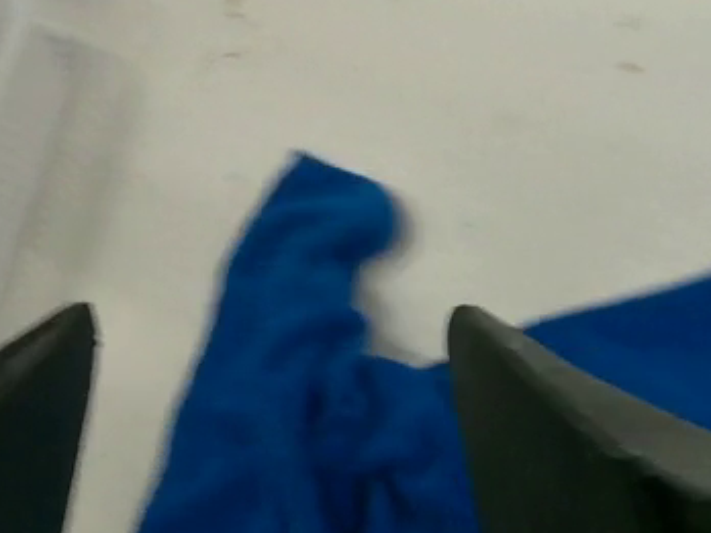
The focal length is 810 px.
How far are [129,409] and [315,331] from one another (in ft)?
0.533

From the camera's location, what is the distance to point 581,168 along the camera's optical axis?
1.498ft

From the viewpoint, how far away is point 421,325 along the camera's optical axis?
0.467m

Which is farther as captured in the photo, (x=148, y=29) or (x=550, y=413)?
(x=148, y=29)

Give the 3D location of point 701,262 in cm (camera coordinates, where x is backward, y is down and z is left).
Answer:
(-42.8, -0.3, -17.6)

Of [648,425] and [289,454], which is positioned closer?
[648,425]

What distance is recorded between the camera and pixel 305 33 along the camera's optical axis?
529mm

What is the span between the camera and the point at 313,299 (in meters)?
0.438

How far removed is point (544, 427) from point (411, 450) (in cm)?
33.1

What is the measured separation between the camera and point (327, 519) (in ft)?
1.407

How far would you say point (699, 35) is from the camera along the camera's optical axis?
0.450m

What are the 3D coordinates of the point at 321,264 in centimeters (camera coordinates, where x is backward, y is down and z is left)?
(-46.0, -0.2, 2.0)

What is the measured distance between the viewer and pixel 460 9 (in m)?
0.498

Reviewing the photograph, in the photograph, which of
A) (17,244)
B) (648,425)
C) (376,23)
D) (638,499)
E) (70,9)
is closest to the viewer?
(638,499)

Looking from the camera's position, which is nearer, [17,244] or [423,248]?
[423,248]

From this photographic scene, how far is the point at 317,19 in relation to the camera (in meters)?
0.528

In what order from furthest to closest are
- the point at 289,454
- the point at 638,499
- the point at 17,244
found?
1. the point at 17,244
2. the point at 289,454
3. the point at 638,499

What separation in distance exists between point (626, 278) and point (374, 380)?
0.143 metres

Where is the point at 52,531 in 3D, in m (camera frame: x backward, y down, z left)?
(-0.101, 0.034, 0.039)

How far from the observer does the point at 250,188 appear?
1.704 feet

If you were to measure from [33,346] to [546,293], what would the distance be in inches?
14.34

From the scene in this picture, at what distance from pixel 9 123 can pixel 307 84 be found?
0.655 feet

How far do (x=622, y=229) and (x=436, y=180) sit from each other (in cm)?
10.6
